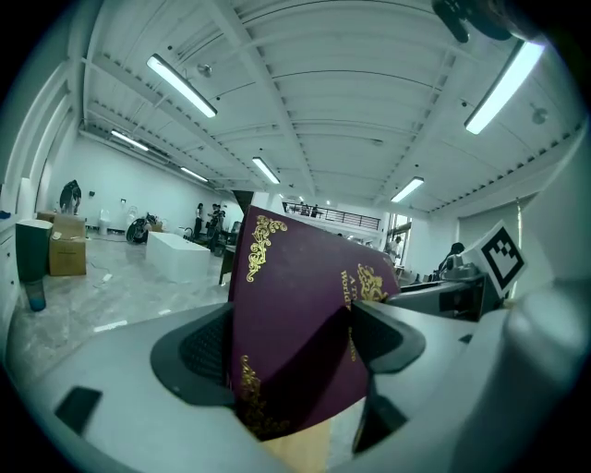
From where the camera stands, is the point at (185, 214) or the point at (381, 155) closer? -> The point at (381, 155)
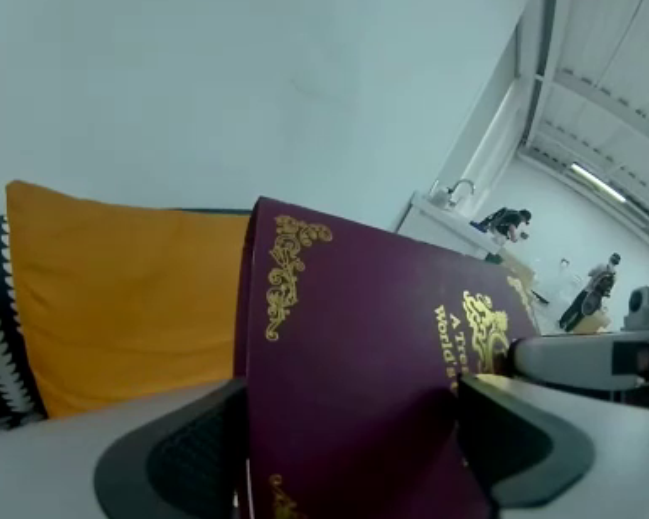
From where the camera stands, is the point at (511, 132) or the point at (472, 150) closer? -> The point at (472, 150)
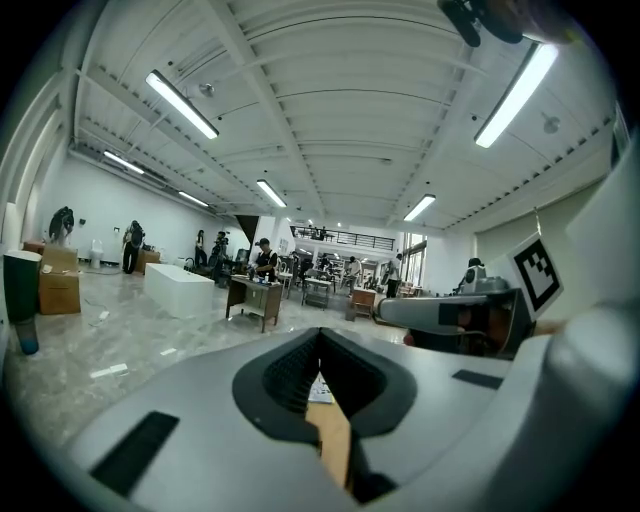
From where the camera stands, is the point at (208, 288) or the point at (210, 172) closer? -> The point at (208, 288)
